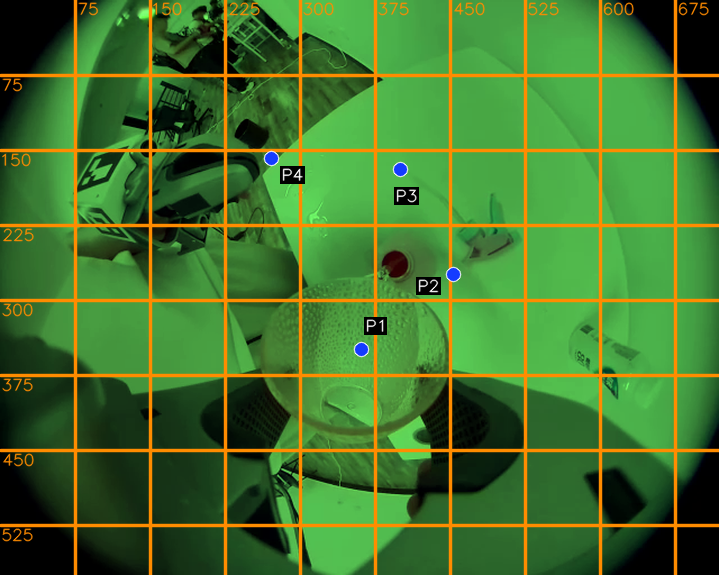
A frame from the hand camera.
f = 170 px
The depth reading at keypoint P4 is 126.0 cm.
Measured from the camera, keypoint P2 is 24.5 cm away.
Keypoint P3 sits 24.7 cm from the camera.
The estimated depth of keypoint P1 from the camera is 8.5 cm.
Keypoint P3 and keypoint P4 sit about 166.6 cm from each other.
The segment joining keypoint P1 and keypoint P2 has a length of 22.4 cm.
